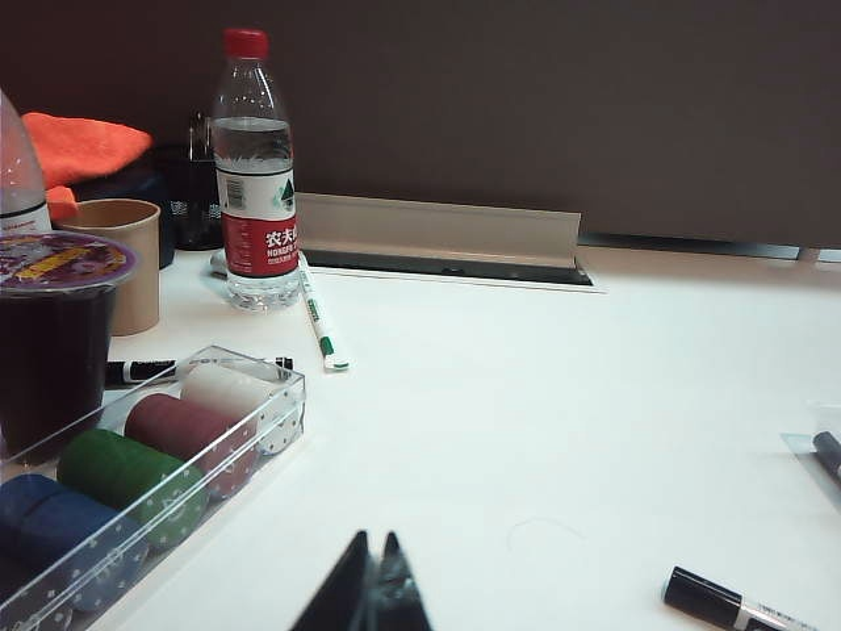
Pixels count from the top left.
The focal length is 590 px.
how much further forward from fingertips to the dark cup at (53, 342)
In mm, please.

Approximately 193 mm.

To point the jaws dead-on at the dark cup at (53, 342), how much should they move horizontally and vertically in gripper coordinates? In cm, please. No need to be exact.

The sideways and vertical offset from the gripper's axis to the dark cup at (53, 342) is 18 cm left and 8 cm down.

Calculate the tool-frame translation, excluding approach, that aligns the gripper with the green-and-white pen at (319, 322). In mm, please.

The gripper should go 90 mm left and 172 mm down.

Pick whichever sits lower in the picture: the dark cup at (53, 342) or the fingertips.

The fingertips are lower in the picture.

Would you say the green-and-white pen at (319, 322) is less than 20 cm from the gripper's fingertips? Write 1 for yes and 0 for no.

0

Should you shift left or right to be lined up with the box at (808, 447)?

Easy: right.

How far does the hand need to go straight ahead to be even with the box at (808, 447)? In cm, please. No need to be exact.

25 cm or so.

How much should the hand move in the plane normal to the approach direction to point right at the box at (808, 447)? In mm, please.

To center the box at (808, 447) on the tool axis, the gripper moves 265 mm right and 198 mm down.

